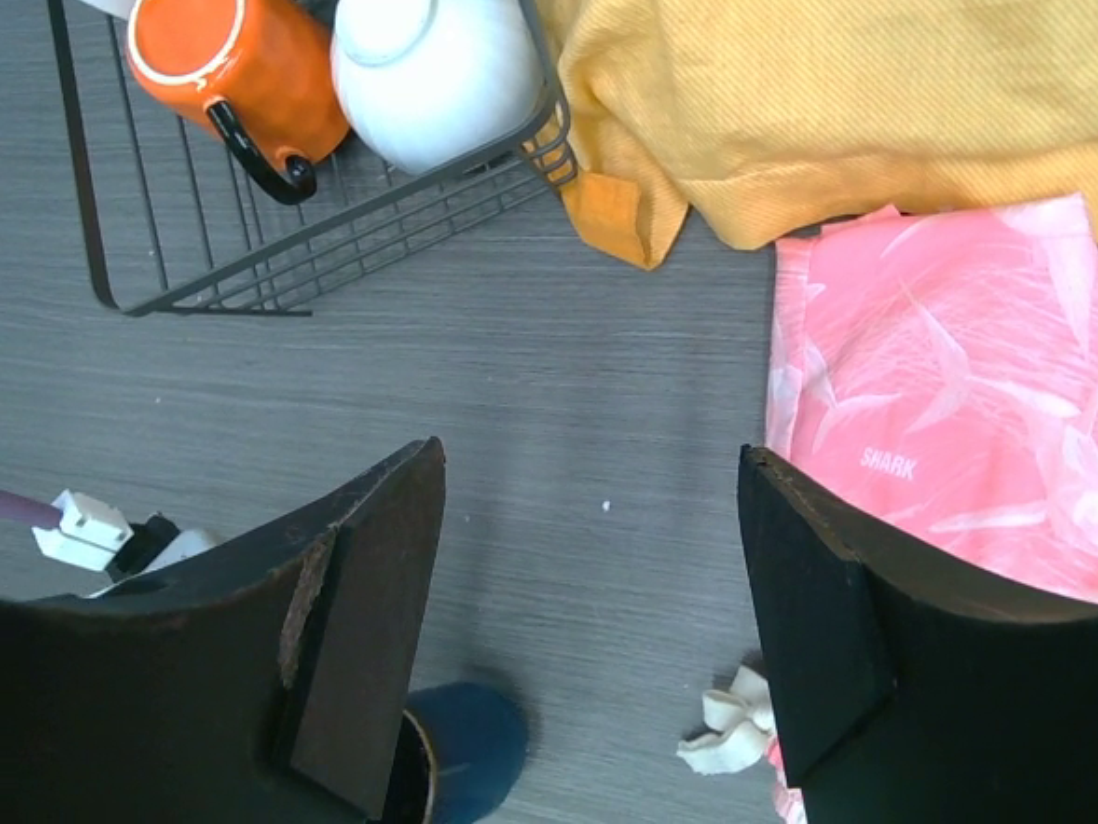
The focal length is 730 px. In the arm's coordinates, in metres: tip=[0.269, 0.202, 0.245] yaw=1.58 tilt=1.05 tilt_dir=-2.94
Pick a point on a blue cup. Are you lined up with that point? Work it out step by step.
Blue cup: at (466, 739)
Going straight down, the gripper lands at: (739, 477)
Offset right in the image ≈ -0.120 m
Offset up in the image ≈ -0.121 m
Image right, in the arm's axes = (cos(yaw), sin(yaw)) = (cos(1.58), sin(1.58)) = (-0.009, 1.000)
Image up, in the arm's axes = (-sin(yaw), cos(yaw)) = (-1.000, -0.009)
Move = offset right · image right + offset up · image up = -0.120 · (-0.009, 1.000) + (-0.121) · (-1.000, -0.009) = (0.122, -0.119) m
New position = tip + move = (0.269, 0.202) + (0.122, -0.119) = (0.391, 0.083) m
Distance to move = √(0.122² + (-0.119)²) = 0.170 m
Lined up (within 0.02 m)? 0.170 ≥ 0.02, so no
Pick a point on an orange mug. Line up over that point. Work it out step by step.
Orange mug: at (226, 51)
Going straight down, the gripper lands at: (739, 477)
Offset right in the image ≈ -0.222 m
Offset up in the image ≈ 0.200 m
Image right, in the arm's axes = (cos(yaw), sin(yaw)) = (cos(1.58), sin(1.58)) = (-0.009, 1.000)
Image up, in the arm's axes = (-sin(yaw), cos(yaw)) = (-1.000, -0.009)
Move = offset right · image right + offset up · image up = -0.222 · (-0.009, 1.000) + 0.200 · (-1.000, -0.009) = (-0.198, -0.224) m
New position = tip + move = (0.269, 0.202) + (-0.198, -0.224) = (0.071, -0.022) m
Distance to move = √((-0.198)² + (-0.224)²) = 0.299 m
Lined up before moving (within 0.02 m)? 0.299 ≥ 0.02, so no
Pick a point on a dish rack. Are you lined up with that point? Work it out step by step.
Dish rack: at (183, 237)
Going straight down, the gripper lands at: (739, 477)
Offset right in the image ≈ -0.363 m
Offset up in the image ≈ 0.157 m
Image right, in the arm's axes = (cos(yaw), sin(yaw)) = (cos(1.58), sin(1.58)) = (-0.009, 1.000)
Image up, in the arm's axes = (-sin(yaw), cos(yaw)) = (-1.000, -0.009)
Move = offset right · image right + offset up · image up = -0.363 · (-0.009, 1.000) + 0.157 · (-1.000, -0.009) = (-0.154, -0.364) m
New position = tip + move = (0.269, 0.202) + (-0.154, -0.364) = (0.115, -0.162) m
Distance to move = √((-0.154)² + (-0.364)²) = 0.395 m
Lined up (within 0.02 m)? 0.395 ≥ 0.02, so no
